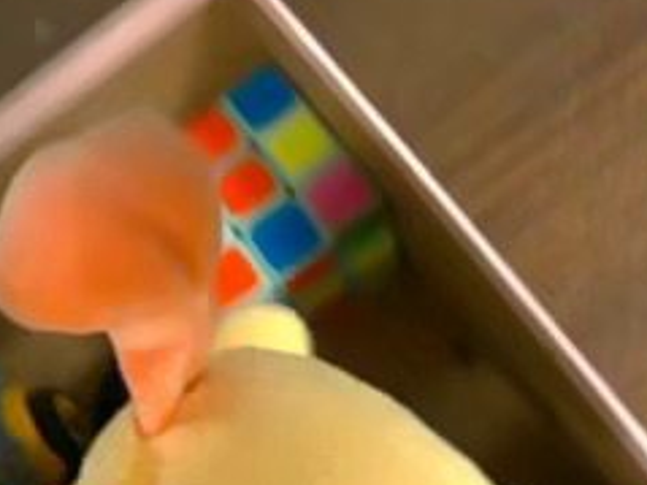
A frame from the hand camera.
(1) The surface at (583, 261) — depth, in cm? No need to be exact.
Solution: Roughly 28 cm
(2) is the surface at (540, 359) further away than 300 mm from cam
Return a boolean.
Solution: False
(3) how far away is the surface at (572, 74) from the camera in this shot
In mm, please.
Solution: Roughly 303 mm
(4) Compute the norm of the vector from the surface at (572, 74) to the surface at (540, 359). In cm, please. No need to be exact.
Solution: Roughly 14 cm
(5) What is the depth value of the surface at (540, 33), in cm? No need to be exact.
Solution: Roughly 31 cm
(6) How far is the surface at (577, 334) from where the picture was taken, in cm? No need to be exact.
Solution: Roughly 27 cm
